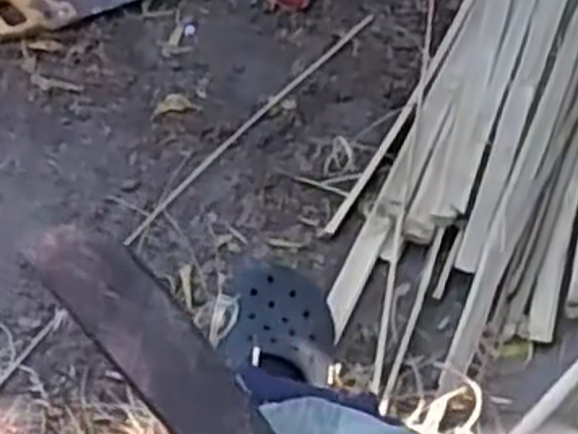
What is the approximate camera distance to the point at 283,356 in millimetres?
1027

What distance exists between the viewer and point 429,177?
132.1 cm

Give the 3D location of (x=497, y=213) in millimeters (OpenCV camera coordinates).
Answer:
(263, -4, 1278)

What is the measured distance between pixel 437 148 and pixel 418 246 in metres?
0.162

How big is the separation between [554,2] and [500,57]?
14.9 cm

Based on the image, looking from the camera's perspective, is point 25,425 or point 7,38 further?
point 7,38

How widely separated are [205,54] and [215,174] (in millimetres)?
249

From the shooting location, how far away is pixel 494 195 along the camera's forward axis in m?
1.297

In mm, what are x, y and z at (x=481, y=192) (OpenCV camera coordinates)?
(247, -31, 1301)

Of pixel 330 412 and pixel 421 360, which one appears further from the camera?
pixel 421 360

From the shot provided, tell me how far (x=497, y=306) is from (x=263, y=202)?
1.083ft

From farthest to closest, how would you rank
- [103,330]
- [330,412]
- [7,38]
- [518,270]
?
[7,38] > [518,270] > [330,412] > [103,330]

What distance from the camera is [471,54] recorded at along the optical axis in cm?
147.2

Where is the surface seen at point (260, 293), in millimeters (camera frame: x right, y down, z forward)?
(-31, 83, 1083)

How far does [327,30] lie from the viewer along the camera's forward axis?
154.4 centimetres

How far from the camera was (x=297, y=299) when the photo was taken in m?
1.085

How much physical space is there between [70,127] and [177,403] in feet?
3.335

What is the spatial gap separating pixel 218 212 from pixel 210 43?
340mm

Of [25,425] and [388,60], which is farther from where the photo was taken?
[388,60]

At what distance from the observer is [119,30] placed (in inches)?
59.82

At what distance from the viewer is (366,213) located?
1.300m

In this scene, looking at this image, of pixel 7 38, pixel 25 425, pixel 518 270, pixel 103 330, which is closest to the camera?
pixel 103 330

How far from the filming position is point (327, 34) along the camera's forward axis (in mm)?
1540
